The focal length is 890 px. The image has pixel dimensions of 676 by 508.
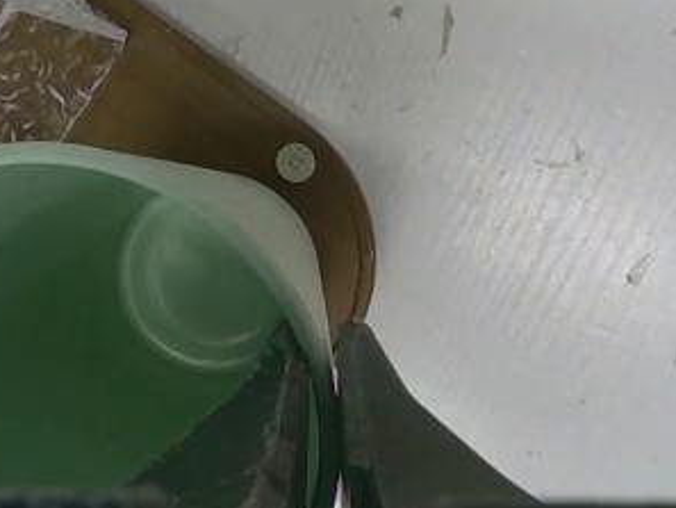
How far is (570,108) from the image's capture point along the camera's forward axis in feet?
0.905

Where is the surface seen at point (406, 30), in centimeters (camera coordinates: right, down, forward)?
(2.1, -7.0, 27.6)

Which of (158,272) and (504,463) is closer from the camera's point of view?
(158,272)

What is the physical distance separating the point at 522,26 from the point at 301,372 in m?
0.187

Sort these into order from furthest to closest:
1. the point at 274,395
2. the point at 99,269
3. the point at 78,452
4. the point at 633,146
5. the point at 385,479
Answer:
the point at 633,146, the point at 99,269, the point at 78,452, the point at 274,395, the point at 385,479

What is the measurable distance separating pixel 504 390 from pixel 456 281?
4.0 cm

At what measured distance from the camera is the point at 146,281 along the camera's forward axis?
0.232 meters

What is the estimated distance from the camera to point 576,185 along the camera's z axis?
11.00 inches

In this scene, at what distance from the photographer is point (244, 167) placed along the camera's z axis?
0.260m

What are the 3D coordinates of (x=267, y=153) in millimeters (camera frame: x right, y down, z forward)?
(-21, -29, 259)

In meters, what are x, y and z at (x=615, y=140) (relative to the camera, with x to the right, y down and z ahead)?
(0.087, -0.036, 0.276)

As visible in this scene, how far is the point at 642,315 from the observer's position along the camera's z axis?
28.4 cm

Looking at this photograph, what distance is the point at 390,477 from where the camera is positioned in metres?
0.084

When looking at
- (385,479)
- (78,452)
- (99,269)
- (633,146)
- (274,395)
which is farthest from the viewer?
(633,146)

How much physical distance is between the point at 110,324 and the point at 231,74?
0.083m

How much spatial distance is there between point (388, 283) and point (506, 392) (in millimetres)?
53

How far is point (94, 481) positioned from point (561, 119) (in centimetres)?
17.5

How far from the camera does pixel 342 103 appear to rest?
280 mm

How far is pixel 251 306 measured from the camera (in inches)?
9.34

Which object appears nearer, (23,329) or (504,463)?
(23,329)

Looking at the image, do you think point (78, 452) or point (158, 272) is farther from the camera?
point (158, 272)

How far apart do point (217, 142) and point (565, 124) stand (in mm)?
108

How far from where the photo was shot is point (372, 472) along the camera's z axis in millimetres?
85
